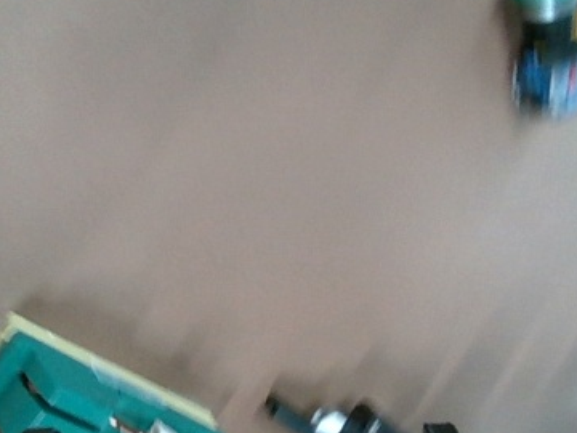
1. Does point <156, 244> lie beyond 40 centimeters of the camera? (yes/no)
no
2. I'd like the distance from the camera to point <576, 339>.
46.0 centimeters
3. How far away from the viewer does point <141, 303> sit?
29.6 centimeters
4. Determine whether point <342, 295> is positioned farther from the camera than point <50, 148>. (yes/no)
yes
5. Could you tell me how far apart point <308, 157> and point <576, 339> really are?
27.8 centimeters
6. Tell me the distance from the viewpoint to point <536, 185>.
39.3 centimeters
7. What is the depth value of point <308, 157>?
31.3 centimeters
